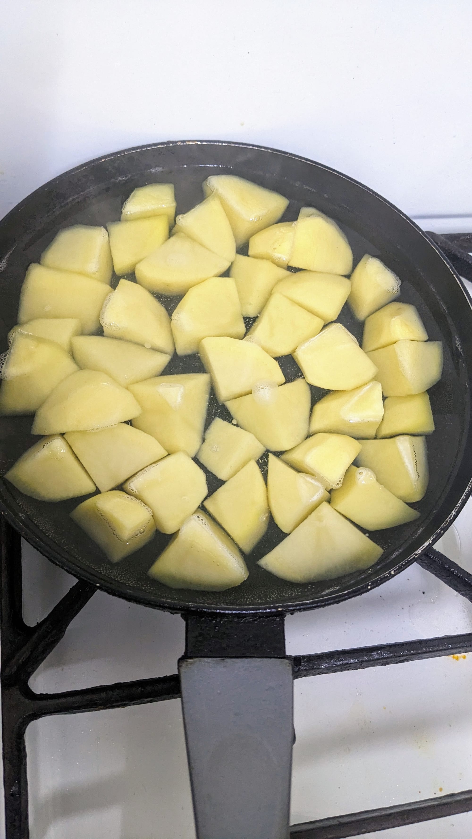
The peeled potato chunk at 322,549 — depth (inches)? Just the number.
14.7
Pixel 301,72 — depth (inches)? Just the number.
16.1
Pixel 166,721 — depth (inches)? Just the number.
16.5
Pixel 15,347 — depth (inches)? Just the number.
14.8
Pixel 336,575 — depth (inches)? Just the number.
14.8
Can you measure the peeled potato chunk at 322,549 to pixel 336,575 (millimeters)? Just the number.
16
